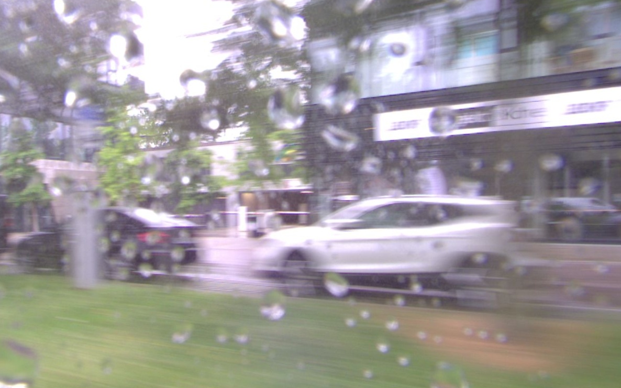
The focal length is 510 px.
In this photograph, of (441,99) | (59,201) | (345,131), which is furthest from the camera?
(59,201)

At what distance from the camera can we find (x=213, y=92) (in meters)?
6.00

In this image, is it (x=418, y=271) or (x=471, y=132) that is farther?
(x=471, y=132)

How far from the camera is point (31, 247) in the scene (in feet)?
35.6

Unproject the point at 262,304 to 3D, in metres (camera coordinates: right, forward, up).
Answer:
(-0.67, 6.94, -1.45)

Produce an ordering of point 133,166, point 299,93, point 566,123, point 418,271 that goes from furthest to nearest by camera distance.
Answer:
point 133,166, point 566,123, point 418,271, point 299,93

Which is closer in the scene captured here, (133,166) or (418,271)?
(418,271)

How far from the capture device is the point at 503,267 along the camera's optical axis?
5.15m

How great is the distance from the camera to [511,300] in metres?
5.12

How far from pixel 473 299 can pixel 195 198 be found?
24.3 m

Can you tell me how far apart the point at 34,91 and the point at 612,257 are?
14.0 metres

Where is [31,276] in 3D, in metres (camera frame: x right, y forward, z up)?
(-5.63, 9.67, -1.60)

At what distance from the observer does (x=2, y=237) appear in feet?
43.2

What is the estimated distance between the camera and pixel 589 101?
1624 centimetres

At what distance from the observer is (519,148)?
506cm

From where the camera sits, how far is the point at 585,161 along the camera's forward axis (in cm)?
1961

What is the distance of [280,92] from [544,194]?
43.6ft

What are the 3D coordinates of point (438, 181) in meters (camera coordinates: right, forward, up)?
(4.24, 18.27, 0.37)

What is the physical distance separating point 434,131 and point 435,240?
10.9m

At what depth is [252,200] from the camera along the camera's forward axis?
35.7 meters

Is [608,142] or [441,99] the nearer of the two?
[608,142]

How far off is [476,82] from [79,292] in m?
6.21

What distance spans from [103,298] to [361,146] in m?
13.9
